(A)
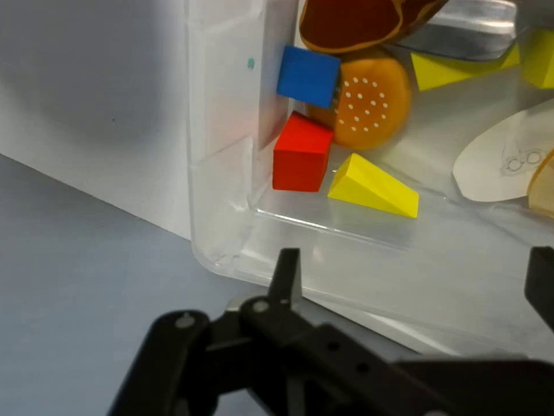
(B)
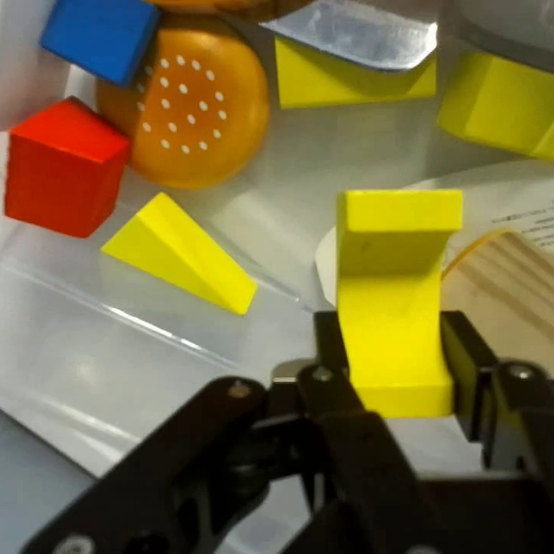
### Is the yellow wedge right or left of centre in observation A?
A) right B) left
A

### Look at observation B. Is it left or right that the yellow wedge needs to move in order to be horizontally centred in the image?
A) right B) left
A

